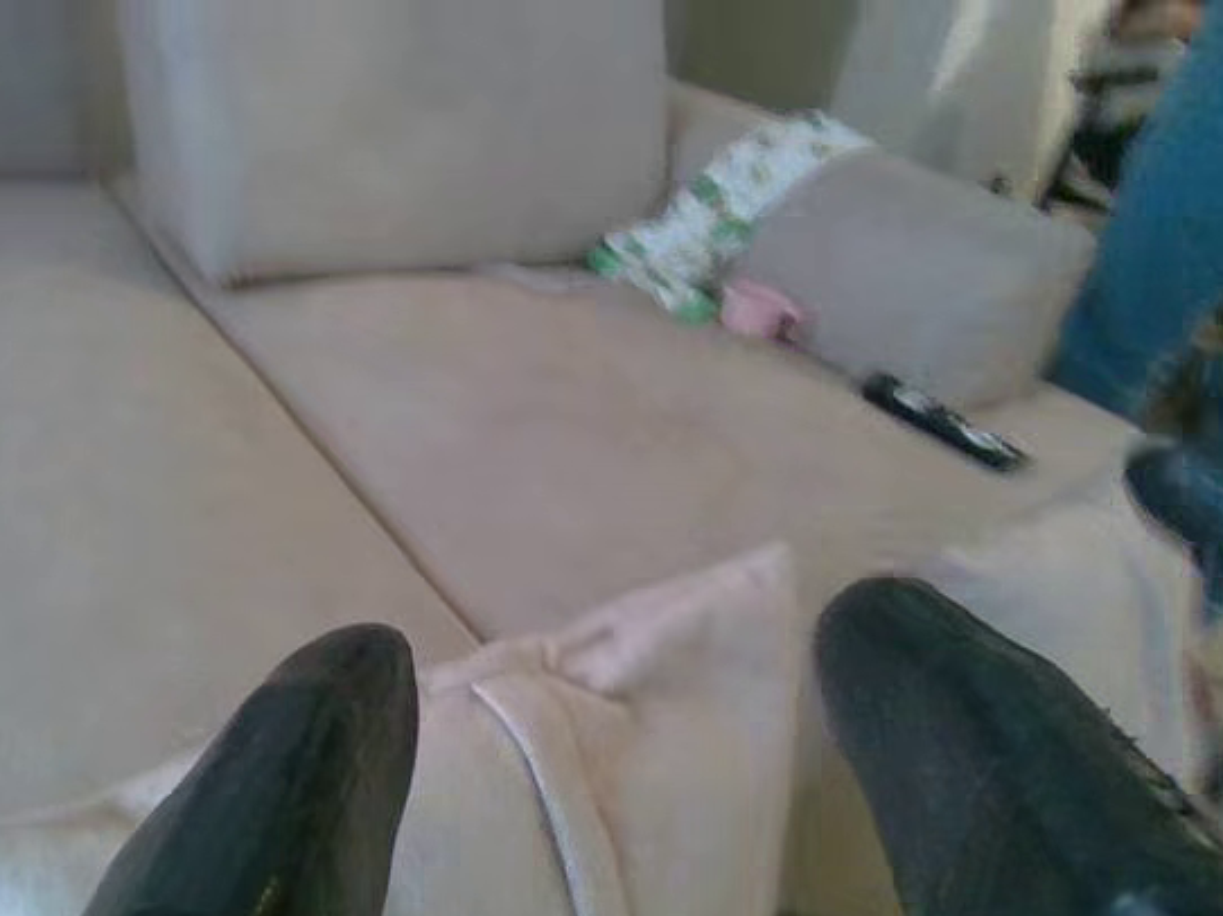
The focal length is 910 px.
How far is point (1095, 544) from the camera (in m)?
0.527
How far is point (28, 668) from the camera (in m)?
0.422
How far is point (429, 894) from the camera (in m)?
0.235
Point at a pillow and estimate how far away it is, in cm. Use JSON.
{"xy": [319, 136], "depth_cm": 84.1}
